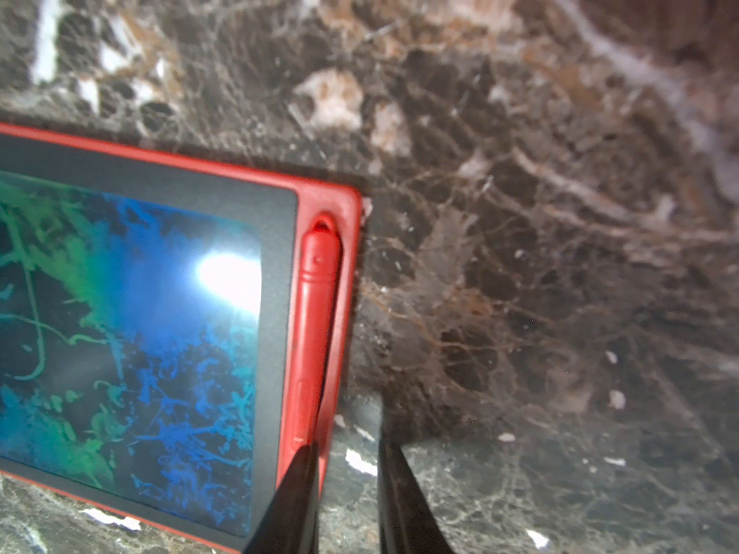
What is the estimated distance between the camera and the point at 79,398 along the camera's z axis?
10.6cm

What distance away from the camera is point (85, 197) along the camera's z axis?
8.1cm

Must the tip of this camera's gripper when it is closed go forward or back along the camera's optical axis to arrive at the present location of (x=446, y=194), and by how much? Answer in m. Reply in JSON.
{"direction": "back", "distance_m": 0.019}

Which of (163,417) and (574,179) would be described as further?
(163,417)

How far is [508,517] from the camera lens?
0.336 feet

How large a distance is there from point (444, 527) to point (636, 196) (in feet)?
0.351

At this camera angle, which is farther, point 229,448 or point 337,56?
point 229,448

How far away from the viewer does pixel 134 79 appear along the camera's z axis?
0.074 meters

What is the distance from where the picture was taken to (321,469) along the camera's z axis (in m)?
0.101

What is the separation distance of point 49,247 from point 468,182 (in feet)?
0.401

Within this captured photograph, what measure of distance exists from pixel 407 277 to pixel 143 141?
7.7 cm

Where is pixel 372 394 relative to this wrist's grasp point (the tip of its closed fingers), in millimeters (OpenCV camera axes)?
(8, -19, 0)

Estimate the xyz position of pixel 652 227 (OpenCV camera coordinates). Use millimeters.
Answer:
(60, -10, 72)

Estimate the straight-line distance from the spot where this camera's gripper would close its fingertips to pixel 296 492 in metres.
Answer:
0.026

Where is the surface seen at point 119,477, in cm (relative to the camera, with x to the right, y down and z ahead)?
(-10.2, 7.6, 11.7)

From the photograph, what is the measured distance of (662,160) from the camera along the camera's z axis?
0.224ft

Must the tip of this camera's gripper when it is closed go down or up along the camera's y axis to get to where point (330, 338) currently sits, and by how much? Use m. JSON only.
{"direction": "up", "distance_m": 0.036}

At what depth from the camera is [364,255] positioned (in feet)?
0.266

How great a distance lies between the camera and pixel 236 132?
0.075 m

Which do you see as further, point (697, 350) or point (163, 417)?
point (163, 417)

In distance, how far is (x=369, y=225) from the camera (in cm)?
7.9

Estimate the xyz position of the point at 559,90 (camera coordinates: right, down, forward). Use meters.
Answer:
(0.037, -0.035, 0.066)

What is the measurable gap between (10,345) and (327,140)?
135 millimetres

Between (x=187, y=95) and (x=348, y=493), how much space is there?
12.4 centimetres

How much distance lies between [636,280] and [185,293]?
0.377 feet
